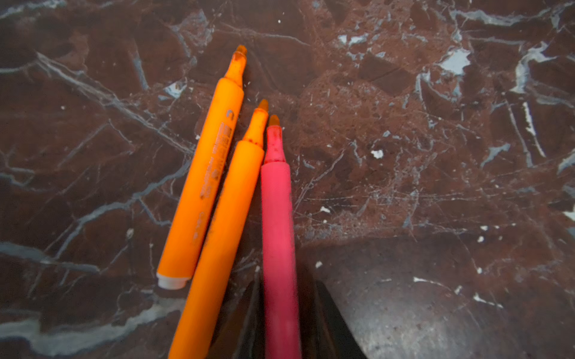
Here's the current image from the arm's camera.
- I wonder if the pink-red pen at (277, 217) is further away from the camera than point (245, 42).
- no
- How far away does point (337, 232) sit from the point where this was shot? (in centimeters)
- About 10.4 cm from the camera.
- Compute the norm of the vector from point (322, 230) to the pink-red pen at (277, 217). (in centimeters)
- I get 2.7 cm.
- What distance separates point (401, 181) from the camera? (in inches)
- Close to 4.3 in.
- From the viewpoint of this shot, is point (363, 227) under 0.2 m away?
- yes
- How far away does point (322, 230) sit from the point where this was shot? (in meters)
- Looks like 0.105 m.
